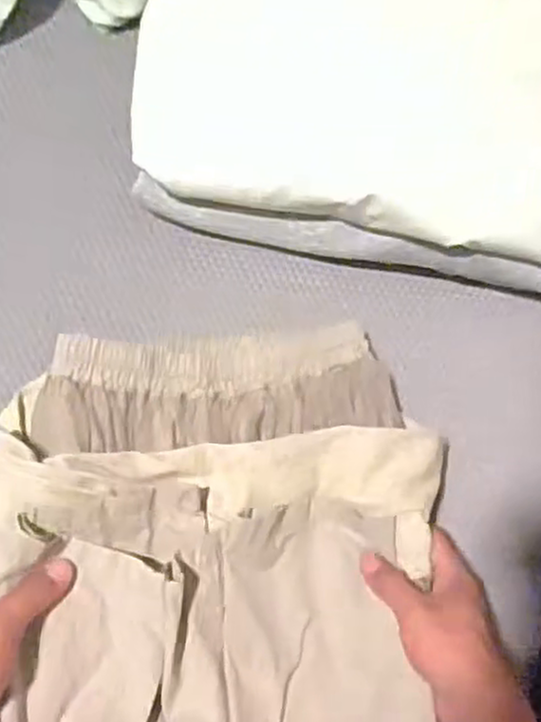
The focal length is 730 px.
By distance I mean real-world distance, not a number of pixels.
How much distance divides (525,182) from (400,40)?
0.475 feet

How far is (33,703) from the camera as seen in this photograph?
45.8 cm

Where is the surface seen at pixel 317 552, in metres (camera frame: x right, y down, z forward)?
(0.035, 0.141, 0.526)

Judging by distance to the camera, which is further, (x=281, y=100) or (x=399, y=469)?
(x=281, y=100)

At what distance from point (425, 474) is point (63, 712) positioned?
11.68 inches

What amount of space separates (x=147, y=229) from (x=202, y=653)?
0.367 meters

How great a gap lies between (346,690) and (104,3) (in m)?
0.554

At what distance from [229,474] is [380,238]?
217 millimetres

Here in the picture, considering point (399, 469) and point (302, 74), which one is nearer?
point (399, 469)

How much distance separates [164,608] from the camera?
0.482 meters

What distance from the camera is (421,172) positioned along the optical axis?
56.9 cm

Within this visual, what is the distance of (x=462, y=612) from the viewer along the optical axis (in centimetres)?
45.4

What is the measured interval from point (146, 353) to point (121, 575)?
6.41 inches

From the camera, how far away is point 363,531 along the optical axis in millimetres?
518

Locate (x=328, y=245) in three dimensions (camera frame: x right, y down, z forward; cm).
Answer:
(4.6, -8.8, 59.0)

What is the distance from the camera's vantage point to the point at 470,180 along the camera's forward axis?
563mm

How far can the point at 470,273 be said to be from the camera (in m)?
0.591

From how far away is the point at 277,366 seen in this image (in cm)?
56.5

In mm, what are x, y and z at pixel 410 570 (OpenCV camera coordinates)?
(100, 150, 508)

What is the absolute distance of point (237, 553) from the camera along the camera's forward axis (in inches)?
19.97

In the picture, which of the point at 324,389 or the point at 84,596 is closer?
the point at 84,596
